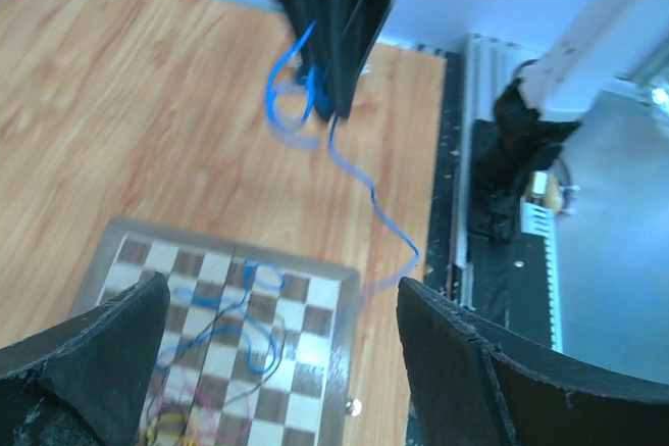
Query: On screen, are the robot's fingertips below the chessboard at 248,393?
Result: No.
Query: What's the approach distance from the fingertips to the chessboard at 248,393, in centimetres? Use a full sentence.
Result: The remaining forward travel before the fingers are even with the chessboard at 248,393 is 6.6 cm.
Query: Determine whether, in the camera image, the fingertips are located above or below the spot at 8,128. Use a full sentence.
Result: The fingertips appear below the spot at 8,128 in the camera image.
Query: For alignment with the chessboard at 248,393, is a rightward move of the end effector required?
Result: no
